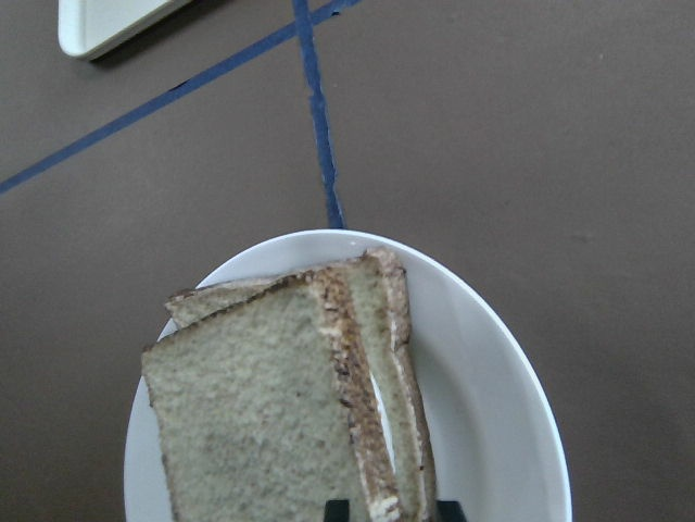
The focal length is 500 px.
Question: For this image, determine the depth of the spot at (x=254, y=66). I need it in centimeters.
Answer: 31.0 centimeters

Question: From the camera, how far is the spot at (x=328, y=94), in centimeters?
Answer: 28.2 centimeters

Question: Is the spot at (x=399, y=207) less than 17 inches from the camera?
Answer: yes

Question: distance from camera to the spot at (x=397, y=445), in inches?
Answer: 7.0 inches

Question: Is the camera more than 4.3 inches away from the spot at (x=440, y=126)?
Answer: yes

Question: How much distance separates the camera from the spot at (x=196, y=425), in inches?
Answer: 8.0 inches

